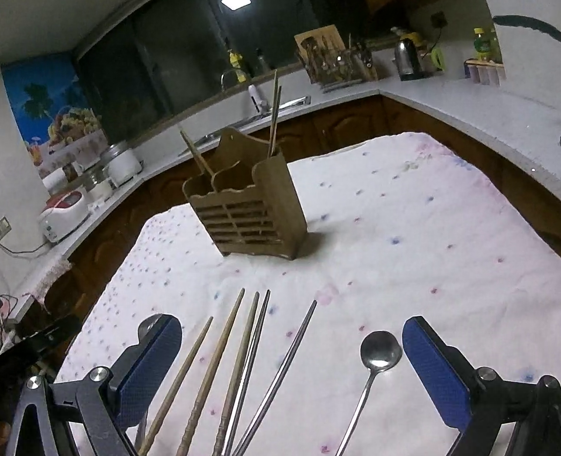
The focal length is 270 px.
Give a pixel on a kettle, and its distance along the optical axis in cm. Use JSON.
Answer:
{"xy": [409, 56], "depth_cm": 102.4}

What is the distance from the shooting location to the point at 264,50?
1654 millimetres

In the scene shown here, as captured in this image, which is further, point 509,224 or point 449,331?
point 509,224

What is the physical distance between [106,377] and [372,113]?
1.40 meters

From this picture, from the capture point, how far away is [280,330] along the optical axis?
276 millimetres

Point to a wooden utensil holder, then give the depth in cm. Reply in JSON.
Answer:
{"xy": [248, 211], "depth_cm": 35.4}

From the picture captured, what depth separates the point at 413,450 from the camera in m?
0.12

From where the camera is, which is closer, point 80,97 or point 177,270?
point 177,270

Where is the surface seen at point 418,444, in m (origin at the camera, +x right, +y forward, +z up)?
(0.099, 0.127, -0.156)

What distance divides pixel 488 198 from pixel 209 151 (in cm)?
134.5

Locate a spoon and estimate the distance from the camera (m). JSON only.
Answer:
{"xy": [378, 355], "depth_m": 0.199}

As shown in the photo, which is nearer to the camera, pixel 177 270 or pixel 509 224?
pixel 509 224

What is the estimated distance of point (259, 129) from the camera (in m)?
1.31

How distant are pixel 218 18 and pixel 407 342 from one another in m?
2.25

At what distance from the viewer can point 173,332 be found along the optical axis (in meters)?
0.10

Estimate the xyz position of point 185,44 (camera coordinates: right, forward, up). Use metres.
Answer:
(-0.758, 1.665, 1.452)

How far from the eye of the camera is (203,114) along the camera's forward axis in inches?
71.43

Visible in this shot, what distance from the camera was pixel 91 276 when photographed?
101.2 cm

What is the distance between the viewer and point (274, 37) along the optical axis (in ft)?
5.23

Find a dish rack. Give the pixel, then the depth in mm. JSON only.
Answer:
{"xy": [335, 60], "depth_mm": 1386}

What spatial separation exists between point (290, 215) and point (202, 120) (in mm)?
1770
